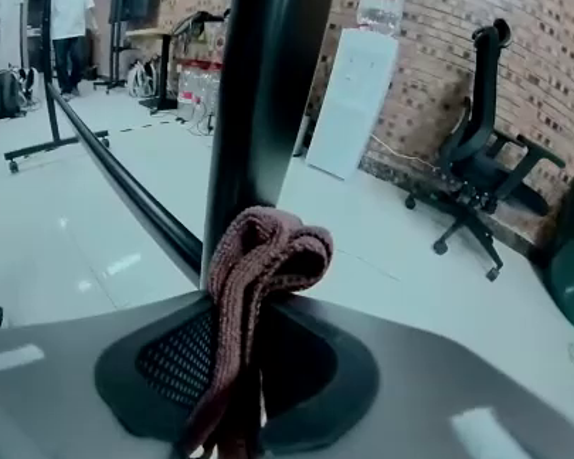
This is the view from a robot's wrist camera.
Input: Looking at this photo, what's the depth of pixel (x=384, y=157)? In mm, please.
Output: 1251 millimetres
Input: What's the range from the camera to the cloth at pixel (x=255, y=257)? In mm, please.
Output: 100 millimetres
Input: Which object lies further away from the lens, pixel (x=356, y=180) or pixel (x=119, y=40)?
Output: Pixel (x=119, y=40)
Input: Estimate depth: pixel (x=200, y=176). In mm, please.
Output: 829 millimetres
